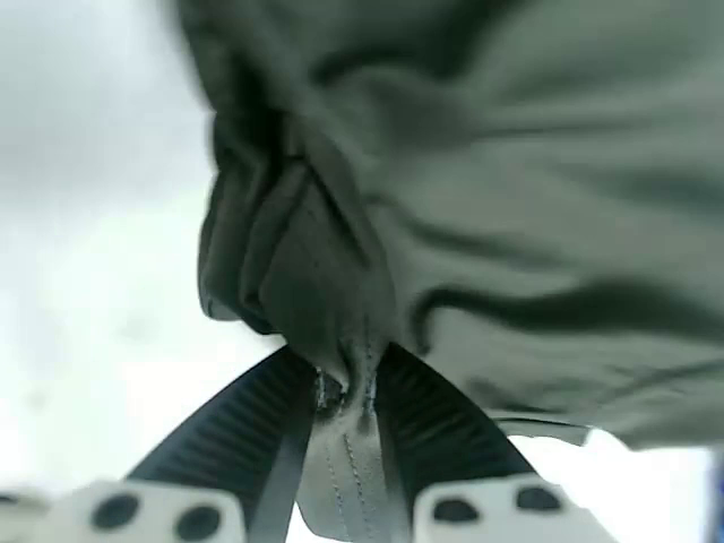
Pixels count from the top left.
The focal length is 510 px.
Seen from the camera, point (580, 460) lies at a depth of 20.7 centimetres.
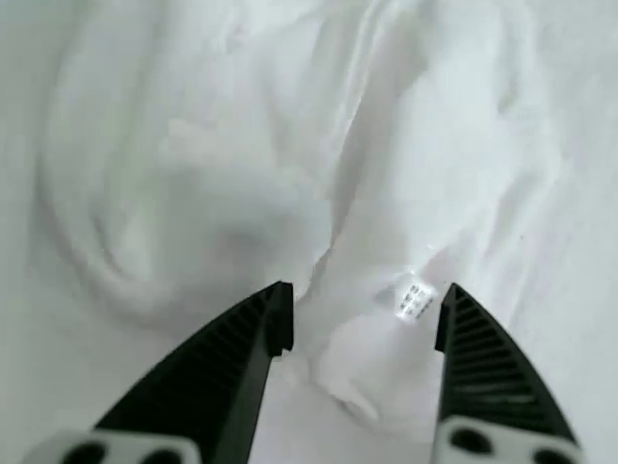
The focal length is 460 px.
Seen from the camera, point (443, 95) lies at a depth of 15.5 centimetres.
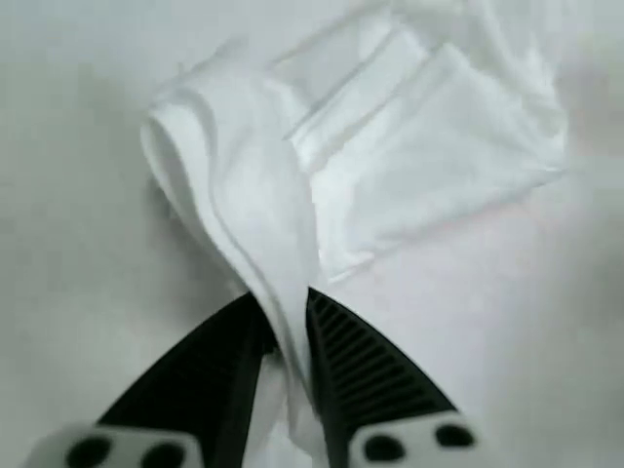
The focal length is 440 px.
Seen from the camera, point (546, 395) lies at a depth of 25.9 centimetres.
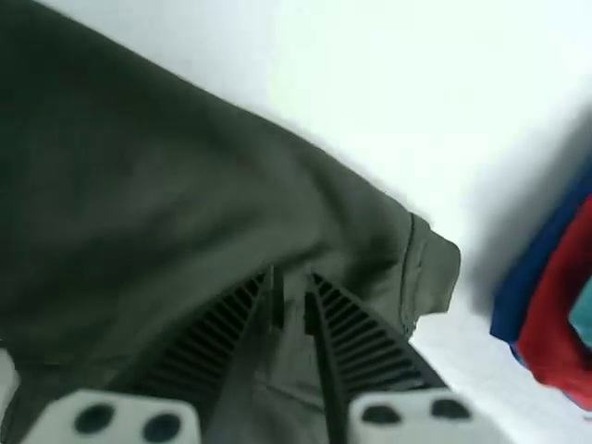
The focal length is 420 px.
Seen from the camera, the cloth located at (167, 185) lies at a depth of 20.0 centimetres.
